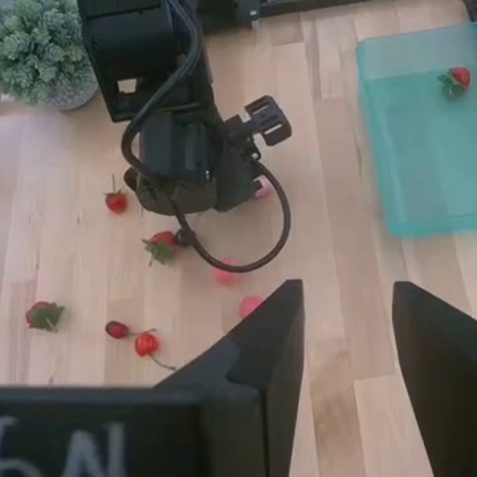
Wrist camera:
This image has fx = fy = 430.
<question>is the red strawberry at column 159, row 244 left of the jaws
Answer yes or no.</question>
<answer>yes</answer>
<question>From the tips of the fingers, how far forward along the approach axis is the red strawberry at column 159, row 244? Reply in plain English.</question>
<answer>Roughly 0.379 m.</answer>
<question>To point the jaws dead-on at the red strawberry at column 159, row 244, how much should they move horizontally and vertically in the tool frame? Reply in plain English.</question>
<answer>Move the gripper 0.178 m to the left and 0.131 m down.</answer>
